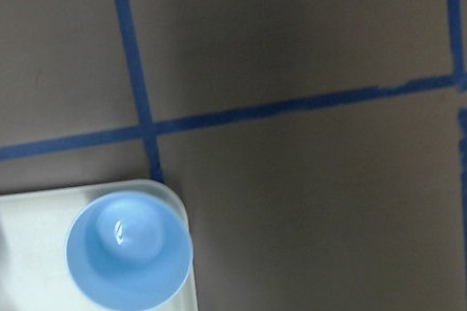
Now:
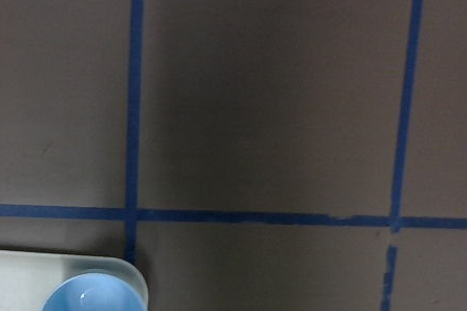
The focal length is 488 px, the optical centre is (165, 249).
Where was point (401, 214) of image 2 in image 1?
[466, 69]
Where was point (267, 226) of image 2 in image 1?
[307, 111]
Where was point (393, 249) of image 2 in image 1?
[465, 111]
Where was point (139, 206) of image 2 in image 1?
[155, 119]
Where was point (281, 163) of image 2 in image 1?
[312, 32]
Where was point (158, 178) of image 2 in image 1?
[171, 79]
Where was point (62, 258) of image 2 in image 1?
[84, 191]
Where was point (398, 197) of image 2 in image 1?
[459, 45]
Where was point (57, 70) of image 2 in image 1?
out of view
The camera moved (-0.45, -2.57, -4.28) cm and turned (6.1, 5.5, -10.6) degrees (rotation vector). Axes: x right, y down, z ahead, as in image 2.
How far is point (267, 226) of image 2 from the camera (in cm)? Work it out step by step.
Match in image 1: (307, 111)
Lens distortion: small
Without the rotation = (307, 111) rotated by (-6.1, -5.5, 10.6) degrees = (272, 191)
Disparity in y = 191 - 226 = -35 px
Pixels from centre = 191 - 249 = -58 px
Depth = (focal length · move down - pixels from centre · move ahead) / disparity = (488 · (-2.57) - (-58) · (-4.28)) / (-35) = (-1254.16 - 248.24) / (-35) = -1502.4 / (-35) = 42.9 cm
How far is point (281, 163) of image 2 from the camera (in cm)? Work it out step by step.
Match in image 1: (312, 32)
Lens distortion: small
Without the rotation = (312, 32) rotated by (-6.1, -5.5, 10.6) degrees = (288, 120)
Disparity in y = 120 - 163 = -43 px
Pixels from centre = 120 - 249 = -129 px
Depth = (focal length · move down - pixels from centre · move ahead) / disparity = (488 · (-2.57) - (-129) · (-4.28)) / (-43) = (-1254.16 - 552.12) / (-43) = -1806.28 / (-43) = 42.0 cm
